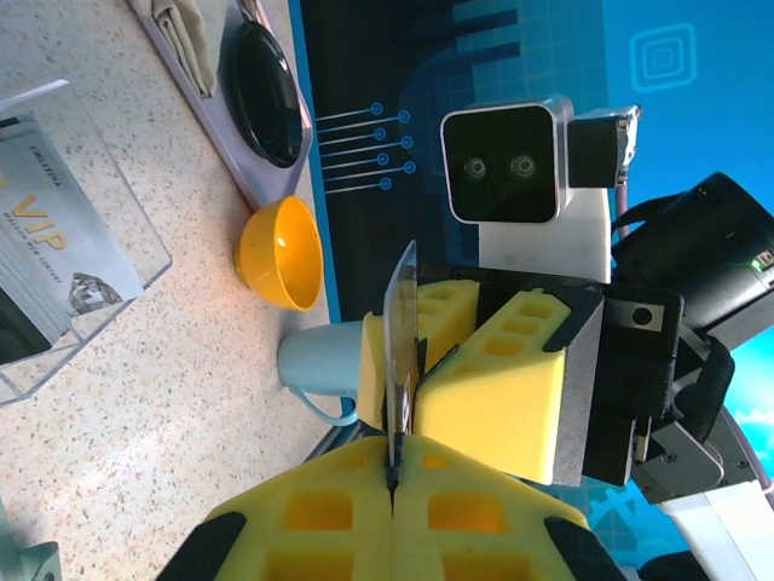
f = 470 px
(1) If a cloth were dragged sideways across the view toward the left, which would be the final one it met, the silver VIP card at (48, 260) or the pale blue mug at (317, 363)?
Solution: The silver VIP card
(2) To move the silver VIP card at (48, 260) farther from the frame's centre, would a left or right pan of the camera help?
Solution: Right
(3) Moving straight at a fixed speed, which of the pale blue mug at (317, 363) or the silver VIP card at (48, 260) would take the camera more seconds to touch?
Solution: The pale blue mug
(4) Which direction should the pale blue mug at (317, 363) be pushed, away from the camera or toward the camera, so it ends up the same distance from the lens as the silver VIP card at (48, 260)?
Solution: Toward the camera
